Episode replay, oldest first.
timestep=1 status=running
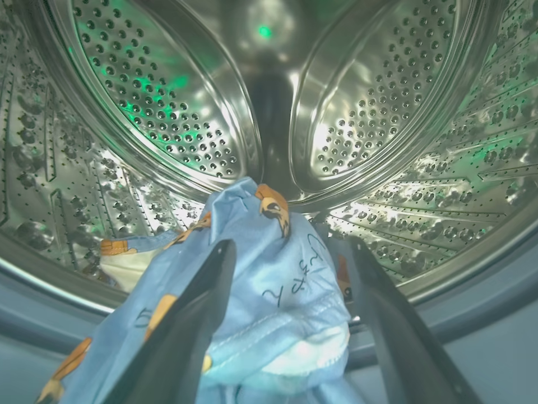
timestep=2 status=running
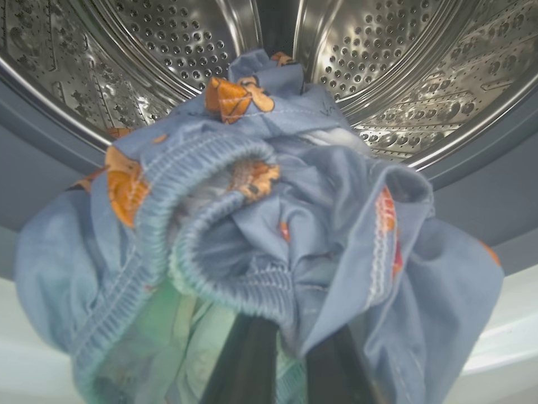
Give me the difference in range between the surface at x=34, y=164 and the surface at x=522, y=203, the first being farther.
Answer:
0.033 m.
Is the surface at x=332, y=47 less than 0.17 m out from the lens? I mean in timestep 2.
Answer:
Nope.
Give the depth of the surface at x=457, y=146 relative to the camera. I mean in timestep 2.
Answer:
0.144 m.
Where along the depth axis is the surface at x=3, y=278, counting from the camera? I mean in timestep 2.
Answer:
0.117 m.
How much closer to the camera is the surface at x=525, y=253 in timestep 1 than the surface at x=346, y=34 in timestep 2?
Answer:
0.251 m.
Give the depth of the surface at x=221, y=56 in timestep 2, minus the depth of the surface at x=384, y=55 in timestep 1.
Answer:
0.070 m.
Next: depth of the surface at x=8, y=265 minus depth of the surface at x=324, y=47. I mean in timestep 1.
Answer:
-0.160 m.
